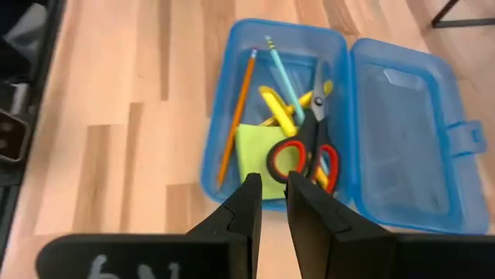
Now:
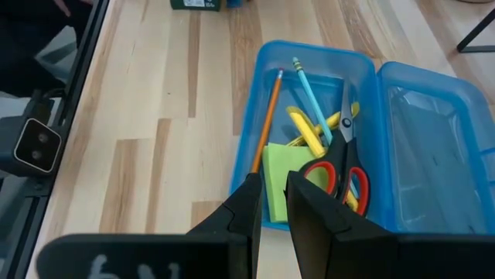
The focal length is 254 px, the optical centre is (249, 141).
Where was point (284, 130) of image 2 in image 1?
[257, 110]
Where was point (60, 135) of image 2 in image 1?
[27, 122]
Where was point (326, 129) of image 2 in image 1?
[299, 108]
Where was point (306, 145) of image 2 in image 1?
[278, 125]
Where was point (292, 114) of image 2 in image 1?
[265, 94]
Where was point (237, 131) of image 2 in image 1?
[209, 113]
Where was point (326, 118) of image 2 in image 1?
[298, 97]
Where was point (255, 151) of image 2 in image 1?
[228, 132]
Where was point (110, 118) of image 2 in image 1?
[80, 104]
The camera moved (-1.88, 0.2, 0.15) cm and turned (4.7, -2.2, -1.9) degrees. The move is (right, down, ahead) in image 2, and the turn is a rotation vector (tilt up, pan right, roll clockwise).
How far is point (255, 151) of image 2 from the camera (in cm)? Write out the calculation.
Same point in image 1: (228, 132)
Lens distortion: small
With the camera's turn undone = (228, 132) rotated by (-4.7, 2.2, 1.9) degrees = (238, 152)
Parallax in x = 238 - 255 = -17 px
Pixels from centre = 238 - 249 = -11 px
Depth = (focal length · move right - pixels from centre · move ahead) / parallax = (254 · (-1.88) - (-11) · 0.15) / (-17) = (-477.52 - (-1.65)) / (-17) = -475.87 / (-17) = 28.0 cm
